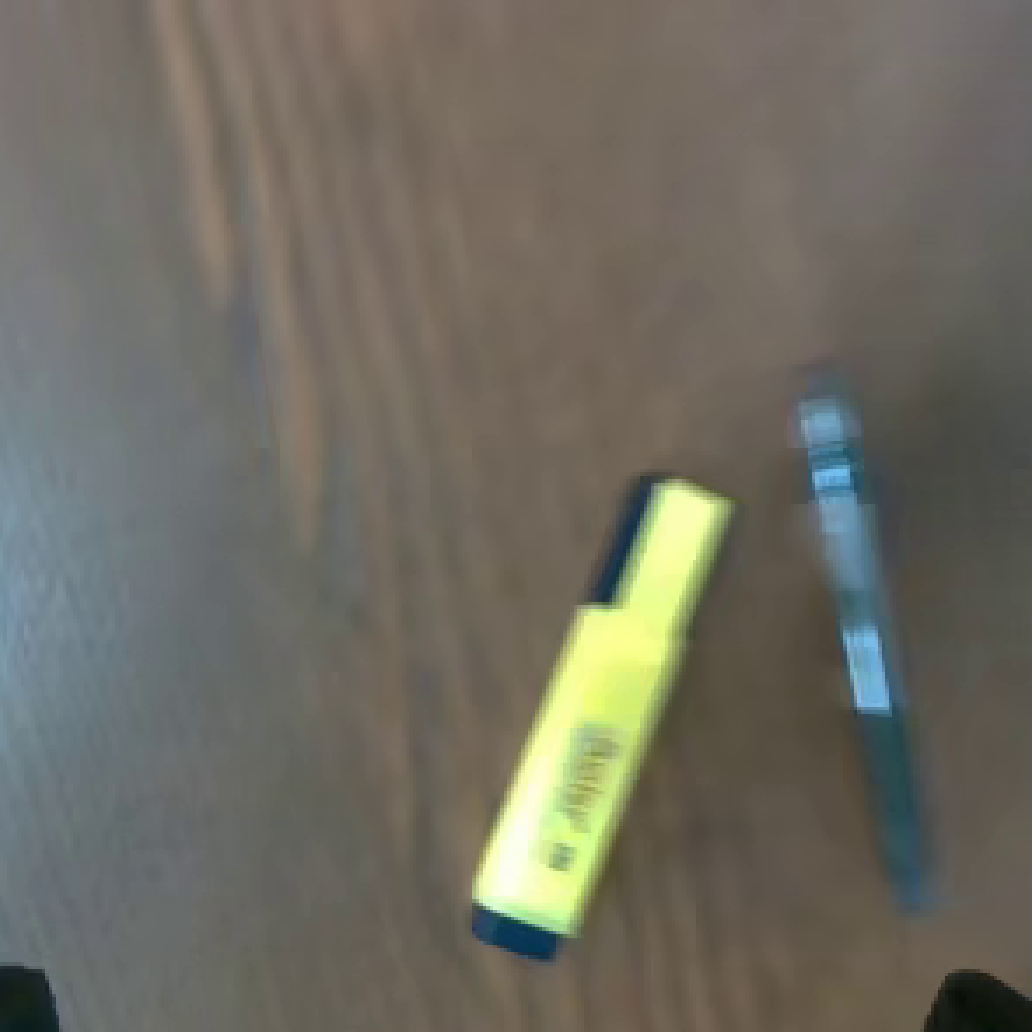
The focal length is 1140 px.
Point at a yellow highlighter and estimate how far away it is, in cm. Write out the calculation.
Position in the image: (606, 683)
Edge pixels: (508, 950), (687, 483)
Size in pixels = √((687 - 508)² + (950 - 483)²) = 500 px
Physical size ≈ 11.8 cm
Depth = focal length · physical size / size in pixels = 1140 · 11.8 / 500 = 26.9 cm
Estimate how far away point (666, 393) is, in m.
0.277
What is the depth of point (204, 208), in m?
0.253
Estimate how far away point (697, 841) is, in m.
0.285
